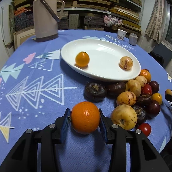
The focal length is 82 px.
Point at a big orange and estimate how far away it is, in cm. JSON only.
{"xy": [85, 117], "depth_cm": 9.1}
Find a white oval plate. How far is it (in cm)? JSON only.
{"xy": [104, 78], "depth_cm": 15.1}
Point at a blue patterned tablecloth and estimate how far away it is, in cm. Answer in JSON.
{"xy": [33, 74], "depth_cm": 19.7}
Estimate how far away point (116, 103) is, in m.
0.14
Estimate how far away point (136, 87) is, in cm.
14.0
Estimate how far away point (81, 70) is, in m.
0.16
